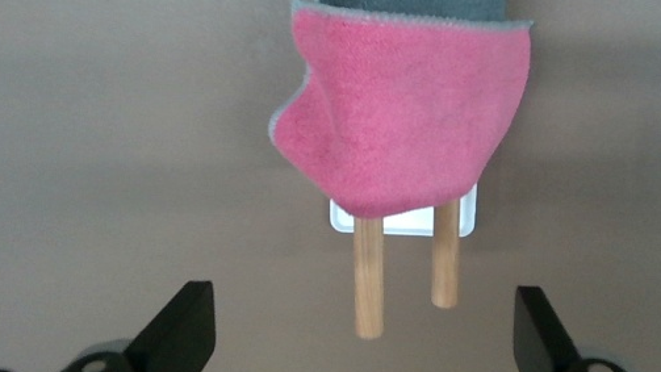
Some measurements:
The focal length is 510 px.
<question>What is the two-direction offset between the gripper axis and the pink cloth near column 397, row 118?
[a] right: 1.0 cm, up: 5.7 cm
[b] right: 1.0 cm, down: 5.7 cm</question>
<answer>a</answer>
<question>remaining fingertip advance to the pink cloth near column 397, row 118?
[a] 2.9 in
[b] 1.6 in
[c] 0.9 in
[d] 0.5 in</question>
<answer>a</answer>
